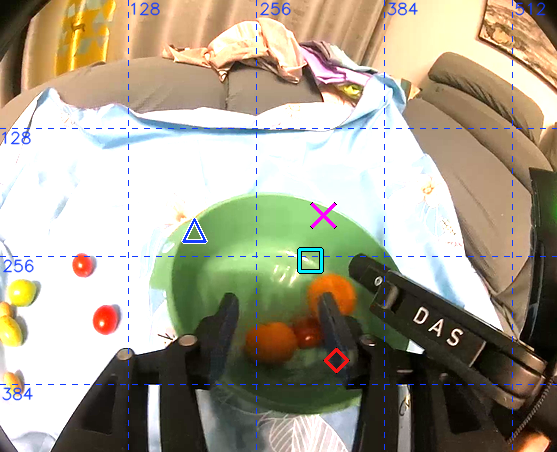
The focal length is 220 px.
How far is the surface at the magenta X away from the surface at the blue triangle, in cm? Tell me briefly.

That's roughly 13.7 centimeters.

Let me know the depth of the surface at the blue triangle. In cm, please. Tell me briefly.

It's 17.5 centimeters away.

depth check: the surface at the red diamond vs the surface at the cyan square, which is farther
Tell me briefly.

The surface at the cyan square is deeper.

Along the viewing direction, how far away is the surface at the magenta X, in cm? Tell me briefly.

Close to 24.2 centimeters.

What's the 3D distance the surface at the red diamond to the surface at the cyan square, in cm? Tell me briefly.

Just about 18.9 centimeters.

